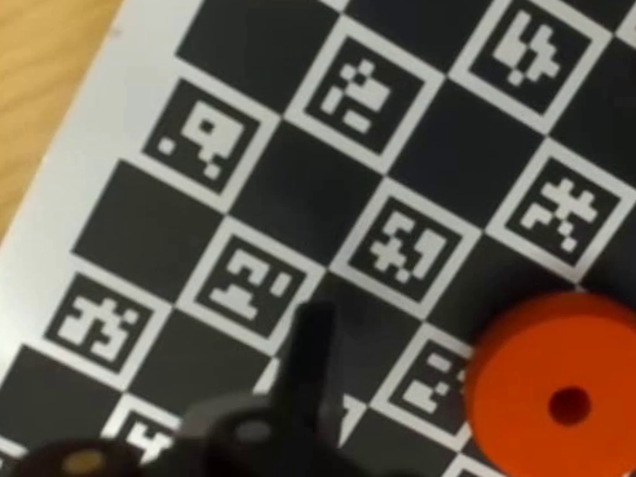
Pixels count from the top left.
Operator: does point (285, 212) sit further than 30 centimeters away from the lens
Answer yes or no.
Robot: no
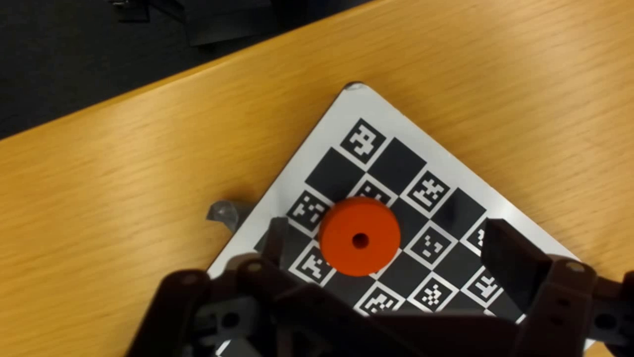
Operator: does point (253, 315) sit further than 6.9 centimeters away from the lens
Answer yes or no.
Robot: yes
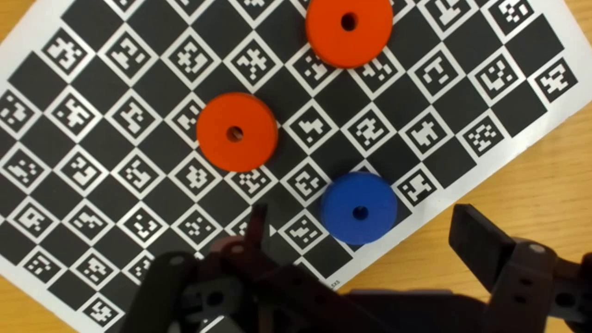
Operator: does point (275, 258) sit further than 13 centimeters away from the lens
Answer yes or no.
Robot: yes
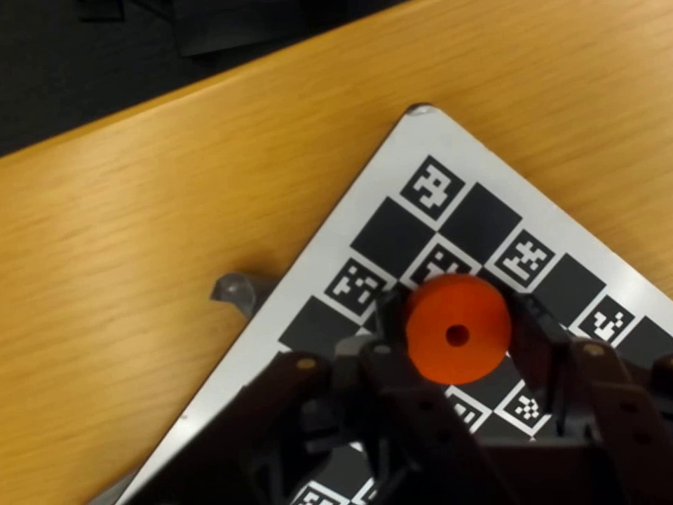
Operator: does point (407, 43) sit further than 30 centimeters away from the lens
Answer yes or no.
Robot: no
